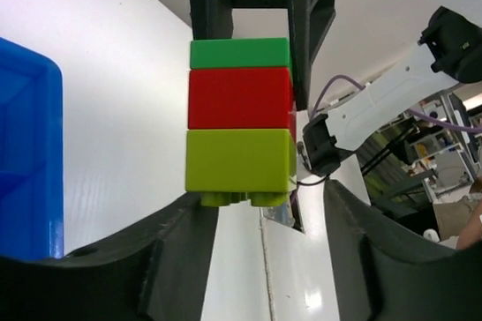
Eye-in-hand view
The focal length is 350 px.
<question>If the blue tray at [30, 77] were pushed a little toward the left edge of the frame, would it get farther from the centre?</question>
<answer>yes</answer>
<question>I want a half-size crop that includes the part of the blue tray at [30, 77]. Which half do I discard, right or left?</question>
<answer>right</answer>
